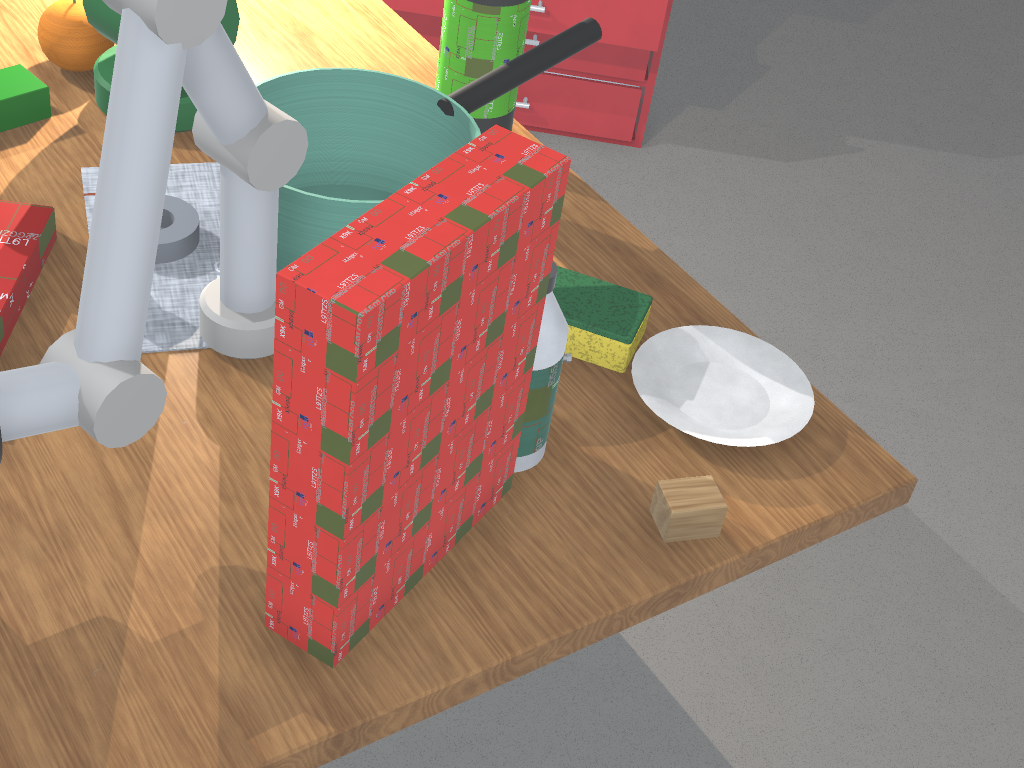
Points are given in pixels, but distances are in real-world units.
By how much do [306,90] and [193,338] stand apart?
9.64 inches

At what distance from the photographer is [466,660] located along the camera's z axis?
89.1cm

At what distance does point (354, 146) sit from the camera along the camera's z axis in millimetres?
1241

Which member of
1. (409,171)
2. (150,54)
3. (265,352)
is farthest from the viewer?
(409,171)

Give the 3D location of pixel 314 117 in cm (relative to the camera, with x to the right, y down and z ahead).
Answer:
(-16.6, -22.4, 121.5)

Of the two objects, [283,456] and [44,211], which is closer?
[283,456]

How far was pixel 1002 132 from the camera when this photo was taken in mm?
3505

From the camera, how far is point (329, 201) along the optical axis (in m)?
1.05

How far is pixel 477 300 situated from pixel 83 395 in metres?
0.25

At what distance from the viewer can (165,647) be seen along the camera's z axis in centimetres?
86.8

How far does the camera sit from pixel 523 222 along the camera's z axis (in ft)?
2.68

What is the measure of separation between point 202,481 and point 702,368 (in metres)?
0.40

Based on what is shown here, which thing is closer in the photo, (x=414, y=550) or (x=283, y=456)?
(x=283, y=456)

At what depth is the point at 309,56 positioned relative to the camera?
1.44m

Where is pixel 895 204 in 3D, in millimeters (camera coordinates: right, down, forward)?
(844, -395, 3181)

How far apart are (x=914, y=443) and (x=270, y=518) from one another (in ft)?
6.35

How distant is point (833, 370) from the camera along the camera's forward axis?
2.69 meters
